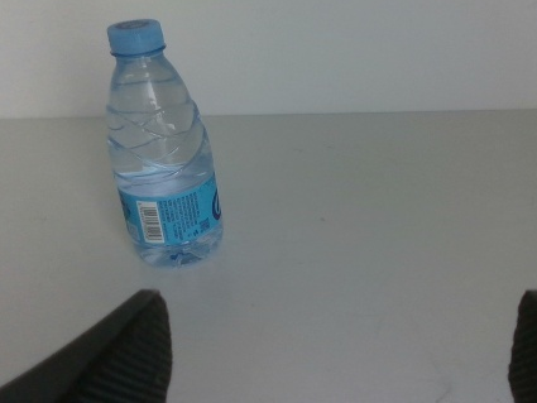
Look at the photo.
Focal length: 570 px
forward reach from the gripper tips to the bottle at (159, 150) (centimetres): 24.5
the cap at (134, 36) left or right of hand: left
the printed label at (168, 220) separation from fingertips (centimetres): 28.4
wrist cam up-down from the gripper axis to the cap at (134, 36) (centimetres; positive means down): -3.4
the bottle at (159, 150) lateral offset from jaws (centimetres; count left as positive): 10.4
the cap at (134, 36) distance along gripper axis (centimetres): 24.0
